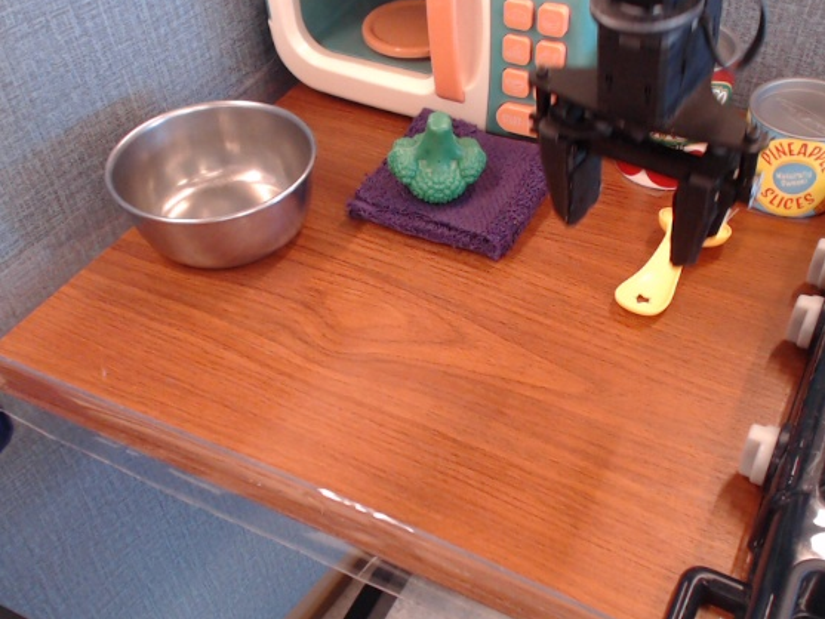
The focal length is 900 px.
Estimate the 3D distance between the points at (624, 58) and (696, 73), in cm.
3.6
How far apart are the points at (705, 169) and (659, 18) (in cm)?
6.3
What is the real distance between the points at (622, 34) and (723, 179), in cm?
7.0
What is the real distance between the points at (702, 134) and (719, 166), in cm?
1.5
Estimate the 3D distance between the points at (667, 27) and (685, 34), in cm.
2.0
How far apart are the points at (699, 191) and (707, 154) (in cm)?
1.5
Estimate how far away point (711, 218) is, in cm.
34.9
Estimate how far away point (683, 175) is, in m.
0.355
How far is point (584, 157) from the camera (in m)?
0.388
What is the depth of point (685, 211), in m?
0.353
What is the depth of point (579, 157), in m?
0.384
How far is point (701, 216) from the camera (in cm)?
35.0
